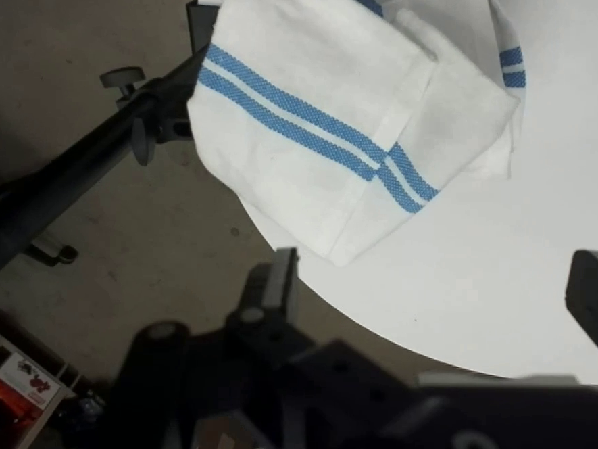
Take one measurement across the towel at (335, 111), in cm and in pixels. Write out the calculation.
True size ≈ 15.7 cm
Edges: (216, 22), (440, 189)
Apparent size = √((440 - 216)² + (189 - 22)²) = 279 px
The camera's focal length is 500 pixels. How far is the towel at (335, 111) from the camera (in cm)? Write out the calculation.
Distance = focal length × true size / apparent size = 500 × 15.7 / 279 = 28.1 cm
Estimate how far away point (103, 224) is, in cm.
169.2
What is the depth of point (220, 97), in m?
0.30
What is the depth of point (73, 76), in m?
1.38
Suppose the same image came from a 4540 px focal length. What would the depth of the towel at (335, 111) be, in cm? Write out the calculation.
Distance = focal length × true size / apparent size = 4540 × 15.7 / 279 = 255.5 cm
